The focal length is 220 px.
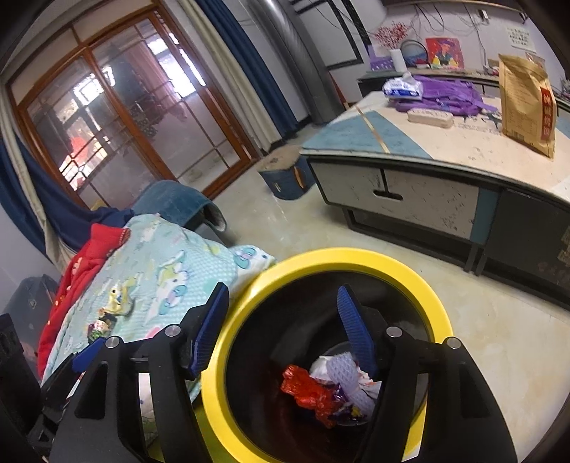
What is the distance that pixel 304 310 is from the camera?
1.014 feet

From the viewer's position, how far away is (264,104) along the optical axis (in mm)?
1776

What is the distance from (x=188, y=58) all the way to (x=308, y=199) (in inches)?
71.63

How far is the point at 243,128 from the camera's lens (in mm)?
1943

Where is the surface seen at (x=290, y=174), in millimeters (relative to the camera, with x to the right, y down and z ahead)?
(39, -339, 1214)

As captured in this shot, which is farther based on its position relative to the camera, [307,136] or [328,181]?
[307,136]

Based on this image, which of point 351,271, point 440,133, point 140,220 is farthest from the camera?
point 140,220

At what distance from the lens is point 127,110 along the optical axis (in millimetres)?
1288

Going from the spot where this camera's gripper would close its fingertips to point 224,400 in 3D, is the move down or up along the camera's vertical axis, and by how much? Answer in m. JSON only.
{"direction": "down", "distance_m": 0.156}

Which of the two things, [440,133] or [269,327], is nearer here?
[269,327]

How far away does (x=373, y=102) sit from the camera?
82.4 centimetres

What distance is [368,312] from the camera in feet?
0.289

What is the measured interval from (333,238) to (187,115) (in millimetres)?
1749

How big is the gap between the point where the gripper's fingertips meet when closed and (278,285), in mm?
152

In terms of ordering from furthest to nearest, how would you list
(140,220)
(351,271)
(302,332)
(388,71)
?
(388,71)
(140,220)
(302,332)
(351,271)

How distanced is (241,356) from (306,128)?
233.0 cm

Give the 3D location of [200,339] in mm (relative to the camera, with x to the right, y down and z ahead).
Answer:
(-34, 43, 77)

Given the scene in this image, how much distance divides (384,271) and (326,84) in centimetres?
220.2

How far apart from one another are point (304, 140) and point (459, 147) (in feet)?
5.642

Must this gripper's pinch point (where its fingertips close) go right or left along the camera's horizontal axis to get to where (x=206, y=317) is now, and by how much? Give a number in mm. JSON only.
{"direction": "left", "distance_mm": 36}

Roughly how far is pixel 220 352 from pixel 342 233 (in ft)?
2.737

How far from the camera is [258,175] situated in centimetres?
186.7

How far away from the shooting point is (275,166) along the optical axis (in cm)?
123.4

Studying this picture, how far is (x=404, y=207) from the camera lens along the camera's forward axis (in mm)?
600

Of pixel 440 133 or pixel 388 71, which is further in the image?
pixel 388 71

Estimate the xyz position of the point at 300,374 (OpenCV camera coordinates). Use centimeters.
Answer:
(2.8, 23.1, 30.7)

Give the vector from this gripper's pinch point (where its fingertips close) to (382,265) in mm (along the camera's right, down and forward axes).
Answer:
(106, -2, 89)
